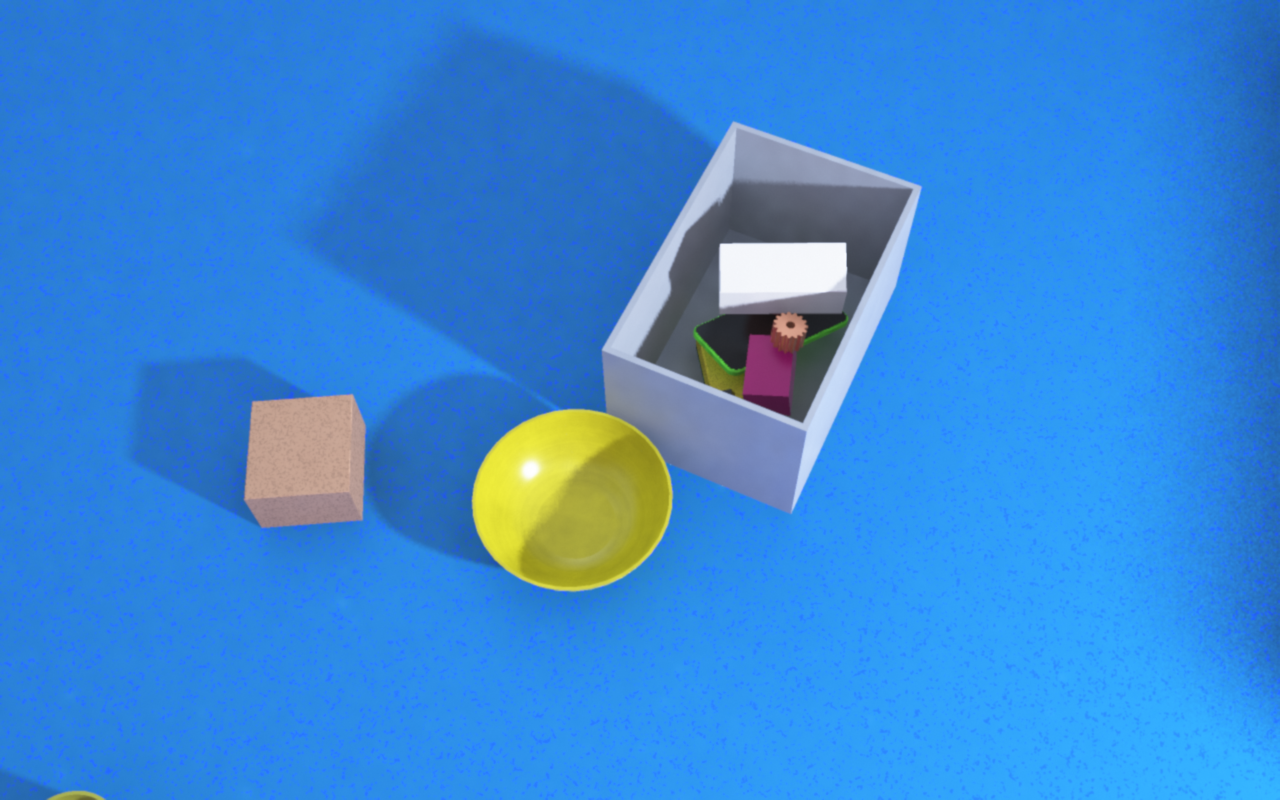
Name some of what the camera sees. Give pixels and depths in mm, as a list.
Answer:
- bowl (572, 500): 1310 mm
- gear (788, 332): 1254 mm

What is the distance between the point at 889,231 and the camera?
1.36 metres

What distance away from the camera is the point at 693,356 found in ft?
4.57

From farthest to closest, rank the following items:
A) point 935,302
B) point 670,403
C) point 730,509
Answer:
1. point 935,302
2. point 730,509
3. point 670,403

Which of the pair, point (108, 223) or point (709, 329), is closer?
point (709, 329)

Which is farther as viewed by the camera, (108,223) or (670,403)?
(108,223)

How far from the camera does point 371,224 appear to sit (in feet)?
4.89

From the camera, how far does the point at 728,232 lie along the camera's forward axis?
57.98 inches

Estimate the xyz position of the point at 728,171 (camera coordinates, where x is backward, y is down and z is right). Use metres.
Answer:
(-1.369, -0.237, 0.092)

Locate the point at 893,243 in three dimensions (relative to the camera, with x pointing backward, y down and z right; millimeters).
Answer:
(-1255, -149, 241)

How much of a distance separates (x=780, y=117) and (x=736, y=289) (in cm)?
39.0

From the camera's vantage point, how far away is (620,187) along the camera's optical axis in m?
1.51

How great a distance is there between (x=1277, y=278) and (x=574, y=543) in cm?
81.5

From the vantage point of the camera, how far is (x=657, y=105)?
5.158 feet

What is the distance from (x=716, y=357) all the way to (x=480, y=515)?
28.1 cm

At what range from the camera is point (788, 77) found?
1591 mm

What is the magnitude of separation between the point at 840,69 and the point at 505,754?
0.90 meters

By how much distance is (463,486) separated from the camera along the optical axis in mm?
1324
